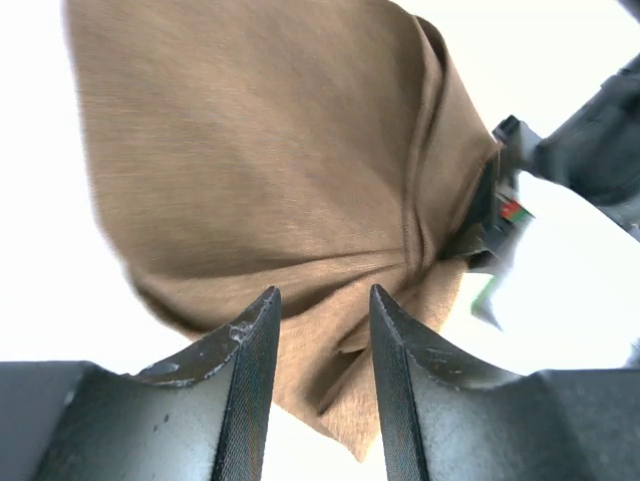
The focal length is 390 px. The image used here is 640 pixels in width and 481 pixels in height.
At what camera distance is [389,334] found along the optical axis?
97 millimetres

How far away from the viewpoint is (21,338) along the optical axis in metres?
0.172

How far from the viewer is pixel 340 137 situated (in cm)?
23.9

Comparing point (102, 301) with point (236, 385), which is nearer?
point (236, 385)

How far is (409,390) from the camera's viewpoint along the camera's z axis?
0.071 m

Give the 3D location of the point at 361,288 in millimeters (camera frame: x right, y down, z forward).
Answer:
(27, 31, 252)

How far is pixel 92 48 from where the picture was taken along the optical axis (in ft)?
0.578

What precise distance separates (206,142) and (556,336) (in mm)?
174

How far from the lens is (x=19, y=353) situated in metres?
0.172

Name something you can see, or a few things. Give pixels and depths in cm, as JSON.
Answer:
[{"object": "napkin", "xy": [270, 151], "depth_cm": 21.9}]

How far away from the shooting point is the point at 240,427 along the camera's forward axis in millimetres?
82

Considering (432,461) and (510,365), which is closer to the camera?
(432,461)

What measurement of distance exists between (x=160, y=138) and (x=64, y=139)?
0.130 feet

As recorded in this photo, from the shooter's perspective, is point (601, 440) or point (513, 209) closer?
point (601, 440)

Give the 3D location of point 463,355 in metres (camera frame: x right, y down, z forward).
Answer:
(0.031, 0.025, 0.084)

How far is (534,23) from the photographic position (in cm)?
31.9

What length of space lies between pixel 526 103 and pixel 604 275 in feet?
0.871

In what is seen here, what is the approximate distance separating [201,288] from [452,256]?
16.3cm
